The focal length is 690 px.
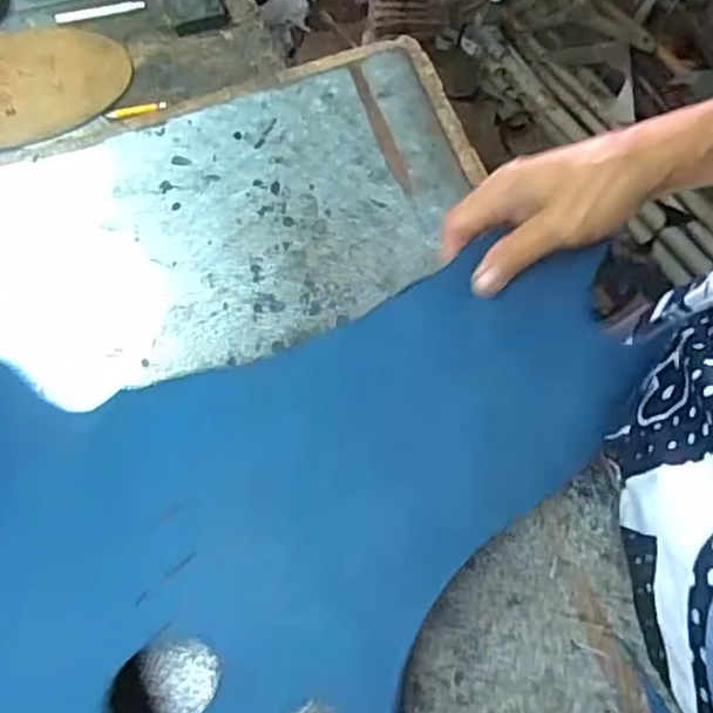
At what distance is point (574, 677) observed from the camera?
1.452 ft

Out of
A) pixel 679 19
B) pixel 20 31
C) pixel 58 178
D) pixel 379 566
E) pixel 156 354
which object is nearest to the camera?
pixel 379 566

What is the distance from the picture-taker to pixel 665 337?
1.534 feet

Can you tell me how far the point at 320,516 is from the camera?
0.41 meters

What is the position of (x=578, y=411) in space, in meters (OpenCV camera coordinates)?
(0.135, 0.032, 0.446)

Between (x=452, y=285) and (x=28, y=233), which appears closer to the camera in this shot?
(x=452, y=285)

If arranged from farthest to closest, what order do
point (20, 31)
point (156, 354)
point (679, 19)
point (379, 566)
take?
point (679, 19), point (20, 31), point (156, 354), point (379, 566)

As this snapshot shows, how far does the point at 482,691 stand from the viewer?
43.8cm

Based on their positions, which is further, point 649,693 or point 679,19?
point 679,19

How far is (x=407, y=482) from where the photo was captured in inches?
16.58

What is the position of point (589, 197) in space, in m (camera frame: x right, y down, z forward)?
(0.130, -0.091, 0.402)

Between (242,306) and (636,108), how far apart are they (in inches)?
59.05

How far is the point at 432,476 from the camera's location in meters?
0.42

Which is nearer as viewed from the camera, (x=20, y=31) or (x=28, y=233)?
(x=28, y=233)

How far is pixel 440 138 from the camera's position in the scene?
1.873 ft

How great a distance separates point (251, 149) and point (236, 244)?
0.09 metres

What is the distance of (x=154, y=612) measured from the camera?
1.227 ft

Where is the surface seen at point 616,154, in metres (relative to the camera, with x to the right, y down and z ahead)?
(0.145, -0.115, 0.400)

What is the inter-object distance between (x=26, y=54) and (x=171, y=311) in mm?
331

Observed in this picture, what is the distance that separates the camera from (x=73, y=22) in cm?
64.7

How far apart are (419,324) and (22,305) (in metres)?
0.31

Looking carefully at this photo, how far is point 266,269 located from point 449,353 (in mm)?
172

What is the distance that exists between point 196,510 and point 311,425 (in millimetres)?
84
